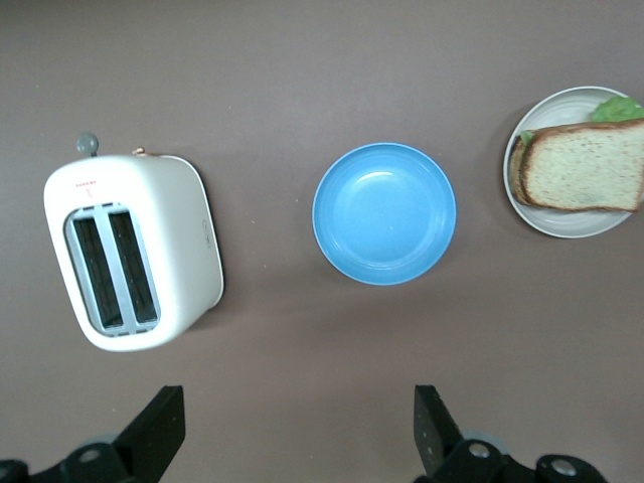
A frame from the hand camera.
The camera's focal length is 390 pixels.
- How far left or right of the fingertips is the toaster near (x=131, y=220)? Reply in plain English.
- Maybe 21.6 centimeters left.
- how far ahead along the gripper direction is the toaster near (x=131, y=220)
Reply in plain English.
- The toaster near (x=131, y=220): 29.4 centimeters.
